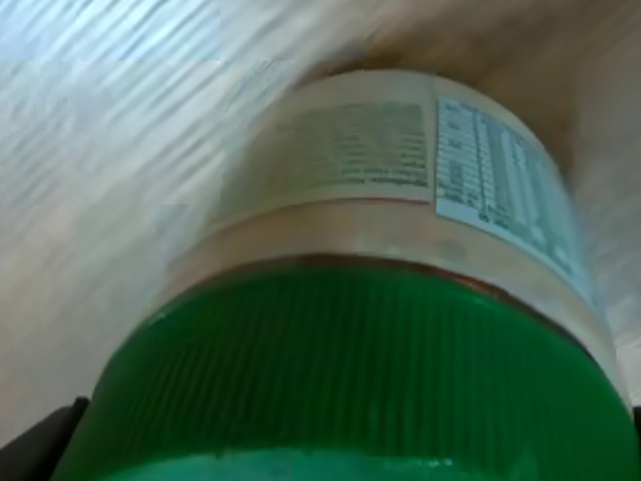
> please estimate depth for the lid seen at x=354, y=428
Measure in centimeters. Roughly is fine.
Somewhere near 6cm.
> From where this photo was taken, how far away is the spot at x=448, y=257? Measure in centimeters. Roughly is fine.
Maybe 8cm.
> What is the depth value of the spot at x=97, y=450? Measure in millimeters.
The spot at x=97, y=450 sits about 69mm away.
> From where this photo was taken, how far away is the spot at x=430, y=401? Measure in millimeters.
Roughly 63mm.
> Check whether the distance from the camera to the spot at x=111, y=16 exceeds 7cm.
yes
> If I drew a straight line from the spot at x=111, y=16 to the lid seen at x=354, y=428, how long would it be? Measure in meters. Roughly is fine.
Looks like 0.10m.
